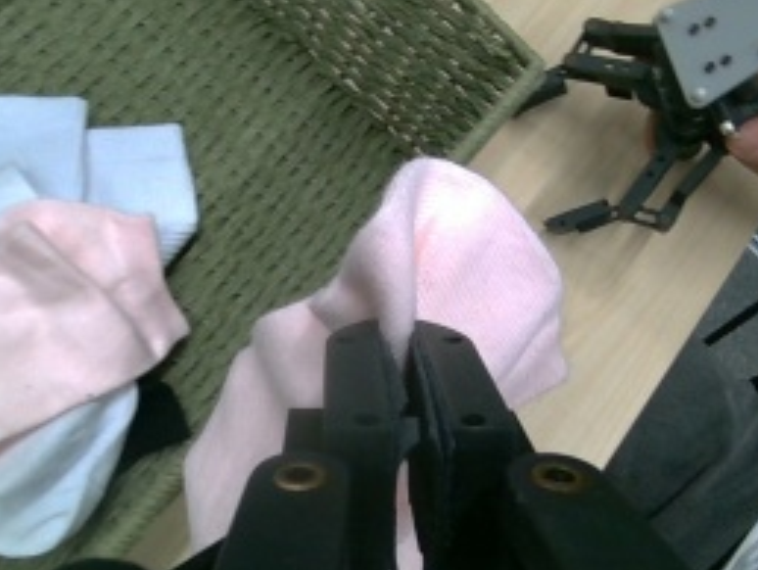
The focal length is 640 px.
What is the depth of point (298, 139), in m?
0.373
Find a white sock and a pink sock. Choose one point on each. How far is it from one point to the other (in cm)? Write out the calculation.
White sock: at (139, 180), depth ≈ 33.3 cm
Pink sock: at (45, 327), depth ≈ 27.4 cm
Offset across the image ≈ 8.1 cm
Depth offset = 33.3 − 27.4 = 5.9 cm
Total distance = √(offset across the image² + depth offset²) = √(8.1² + 5.9²) = 10.0 cm
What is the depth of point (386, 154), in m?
0.386
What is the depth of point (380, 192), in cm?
37.9
